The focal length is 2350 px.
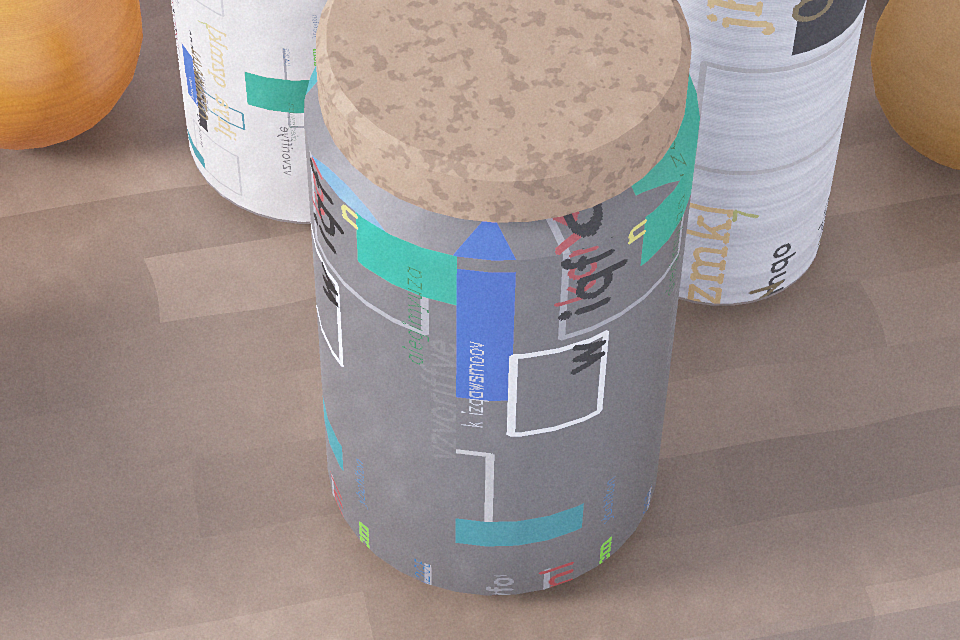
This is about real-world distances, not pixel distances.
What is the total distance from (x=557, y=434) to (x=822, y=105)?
10.7cm

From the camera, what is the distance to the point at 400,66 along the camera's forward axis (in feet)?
1.41

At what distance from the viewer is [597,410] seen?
47.3 centimetres

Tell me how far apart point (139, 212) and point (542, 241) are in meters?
0.19

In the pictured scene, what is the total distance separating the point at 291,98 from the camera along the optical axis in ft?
1.81

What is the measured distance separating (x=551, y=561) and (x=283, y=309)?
0.11 m

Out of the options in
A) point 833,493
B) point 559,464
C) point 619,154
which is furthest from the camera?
point 833,493

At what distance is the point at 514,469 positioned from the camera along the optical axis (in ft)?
1.57

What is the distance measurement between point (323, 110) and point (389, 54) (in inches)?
0.65

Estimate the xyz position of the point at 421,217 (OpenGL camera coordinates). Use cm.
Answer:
(-1.1, 1.9, -42.9)

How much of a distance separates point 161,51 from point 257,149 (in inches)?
2.97

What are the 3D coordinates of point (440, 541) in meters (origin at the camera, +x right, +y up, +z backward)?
(-0.008, -0.047, -0.503)

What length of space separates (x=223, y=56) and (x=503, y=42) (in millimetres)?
131

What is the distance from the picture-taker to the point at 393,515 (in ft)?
1.65

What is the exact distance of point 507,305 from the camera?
43.7 centimetres

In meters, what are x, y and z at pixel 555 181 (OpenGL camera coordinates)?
(0.013, 0.025, -0.417)

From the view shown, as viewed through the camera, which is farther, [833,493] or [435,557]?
[833,493]

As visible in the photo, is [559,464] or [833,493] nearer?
[559,464]

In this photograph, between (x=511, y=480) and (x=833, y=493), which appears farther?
(x=833, y=493)

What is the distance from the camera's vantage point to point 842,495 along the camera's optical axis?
1.775 feet

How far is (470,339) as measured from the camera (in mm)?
446

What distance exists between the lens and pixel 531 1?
1.446ft

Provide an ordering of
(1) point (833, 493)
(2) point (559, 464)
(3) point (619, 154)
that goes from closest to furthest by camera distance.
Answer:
(3) point (619, 154)
(2) point (559, 464)
(1) point (833, 493)
